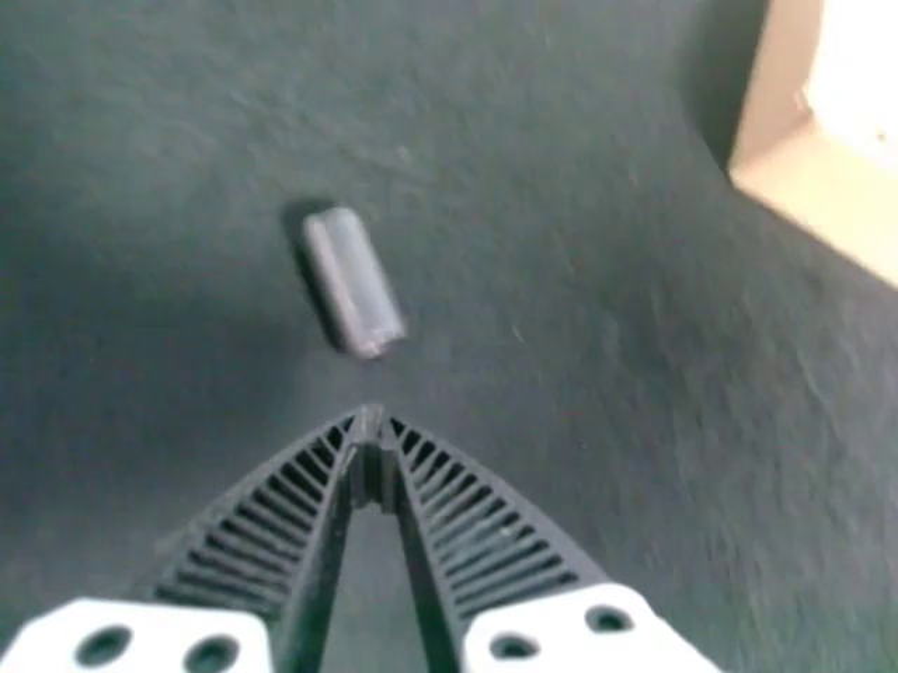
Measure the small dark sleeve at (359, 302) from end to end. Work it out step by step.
True span ≈ 3.8 cm
Edges: (322, 213), (382, 355)
Apparent span = √((382 − 322)² + (355 − 213)²) = 154 px
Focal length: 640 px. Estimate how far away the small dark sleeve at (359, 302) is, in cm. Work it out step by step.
Depth = focal length × true span ÷ apparent span = 640 × 3.8 ÷ 154 = 15.8 cm
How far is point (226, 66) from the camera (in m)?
0.171
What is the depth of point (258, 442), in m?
0.149
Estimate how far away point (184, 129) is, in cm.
16.2
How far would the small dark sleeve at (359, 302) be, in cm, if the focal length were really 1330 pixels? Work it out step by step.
Depth = focal length × true span ÷ apparent span = 1330 × 3.8 ÷ 154 = 32.8 cm
